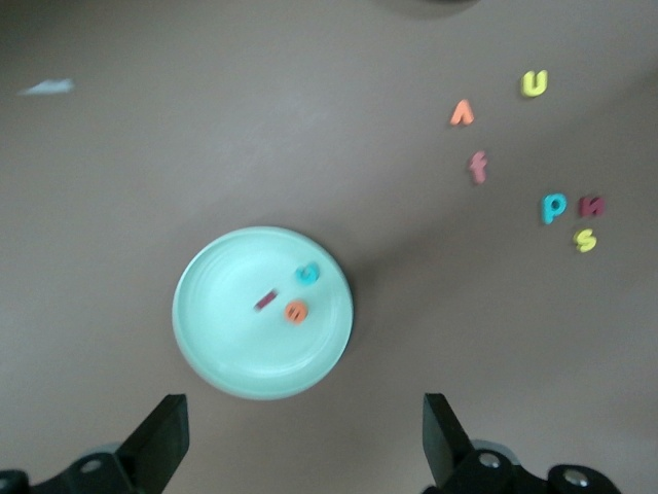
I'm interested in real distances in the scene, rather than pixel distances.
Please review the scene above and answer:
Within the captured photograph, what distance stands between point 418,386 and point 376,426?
2.93 inches

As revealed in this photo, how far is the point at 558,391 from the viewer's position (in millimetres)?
502

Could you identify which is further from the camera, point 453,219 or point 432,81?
point 453,219

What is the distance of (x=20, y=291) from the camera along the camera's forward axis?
45.0 cm

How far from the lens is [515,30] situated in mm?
419

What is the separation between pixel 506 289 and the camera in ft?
1.553

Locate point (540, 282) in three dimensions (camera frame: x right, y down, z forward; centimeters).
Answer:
(24.9, 3.7, 47.3)

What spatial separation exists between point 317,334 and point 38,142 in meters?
0.368

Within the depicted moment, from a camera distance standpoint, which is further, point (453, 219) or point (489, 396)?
point (489, 396)

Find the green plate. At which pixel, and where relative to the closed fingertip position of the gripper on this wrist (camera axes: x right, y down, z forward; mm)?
[227,340], offset (-111, 41, 298)

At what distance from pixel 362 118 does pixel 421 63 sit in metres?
0.084

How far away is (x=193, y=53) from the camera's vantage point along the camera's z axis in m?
0.411

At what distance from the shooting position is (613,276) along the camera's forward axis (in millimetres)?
476

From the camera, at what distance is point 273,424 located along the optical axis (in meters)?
0.494

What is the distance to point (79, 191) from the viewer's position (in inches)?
17.02

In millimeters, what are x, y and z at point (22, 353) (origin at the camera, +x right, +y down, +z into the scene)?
(-364, 120, 464)

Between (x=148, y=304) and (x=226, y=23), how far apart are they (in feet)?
1.043

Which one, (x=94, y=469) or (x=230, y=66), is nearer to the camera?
(x=94, y=469)
